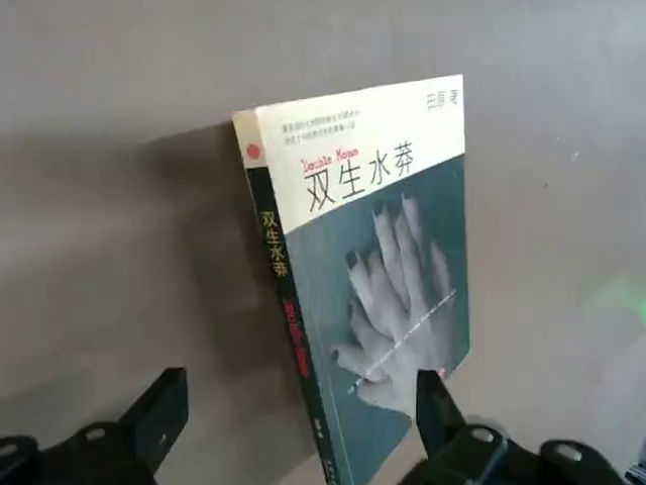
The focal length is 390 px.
depth margin the surface at (433, 66) over the surface at (260, 290) (centimeters): 4.3
distance the surface at (160, 341) to the book at (373, 274) (centimeters): 11.0
distance from camera to the book at (373, 274) (centimeters): 20.8
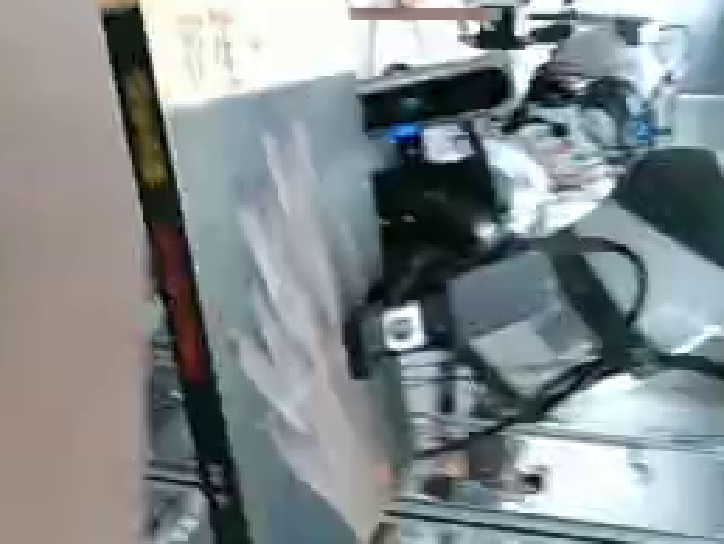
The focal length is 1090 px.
depth margin the surface at (380, 309) over the surface at (178, 281) (centimeters): 17.3
distance the surface at (178, 281) to the held book at (267, 363) (centimeters): 6.0
distance from camera to the held book at (267, 363) (centimeters): 37.7
